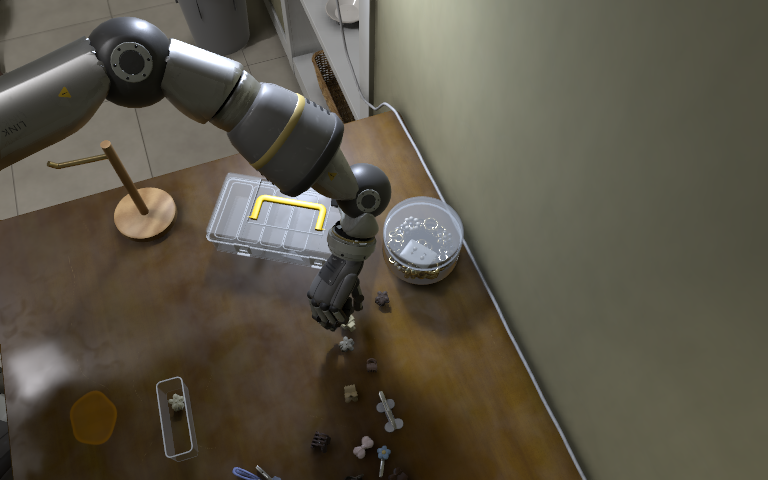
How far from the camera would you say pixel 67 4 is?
2320 mm

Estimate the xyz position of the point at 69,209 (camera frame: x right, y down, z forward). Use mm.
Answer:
(-511, -50, 1024)

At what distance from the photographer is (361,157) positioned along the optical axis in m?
1.090

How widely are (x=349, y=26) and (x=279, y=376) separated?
1.017 m

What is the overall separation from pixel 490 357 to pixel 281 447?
0.321 m

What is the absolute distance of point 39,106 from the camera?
626 mm

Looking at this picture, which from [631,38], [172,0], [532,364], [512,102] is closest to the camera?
[631,38]

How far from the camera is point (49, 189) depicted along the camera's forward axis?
1.926 meters

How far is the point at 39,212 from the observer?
3.344ft

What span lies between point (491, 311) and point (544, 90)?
40.8cm

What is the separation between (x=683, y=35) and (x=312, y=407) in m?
0.654

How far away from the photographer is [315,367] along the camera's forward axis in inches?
35.67

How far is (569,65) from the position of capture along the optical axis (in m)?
0.586

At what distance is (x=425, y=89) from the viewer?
3.228 feet

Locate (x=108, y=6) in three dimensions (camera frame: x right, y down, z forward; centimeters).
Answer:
(-101.4, -86.0, 232.1)

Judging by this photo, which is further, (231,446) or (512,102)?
(231,446)

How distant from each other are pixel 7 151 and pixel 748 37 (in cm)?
65.2

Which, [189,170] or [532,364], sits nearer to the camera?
[532,364]

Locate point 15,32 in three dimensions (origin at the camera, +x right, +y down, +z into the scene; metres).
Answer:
(-1.312, -0.739, 2.244)

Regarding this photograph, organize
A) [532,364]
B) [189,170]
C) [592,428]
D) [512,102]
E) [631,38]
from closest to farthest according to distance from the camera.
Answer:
[631,38]
[512,102]
[592,428]
[532,364]
[189,170]

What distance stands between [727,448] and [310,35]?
1826 mm

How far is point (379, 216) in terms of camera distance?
1033 mm

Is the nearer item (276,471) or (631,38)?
(631,38)
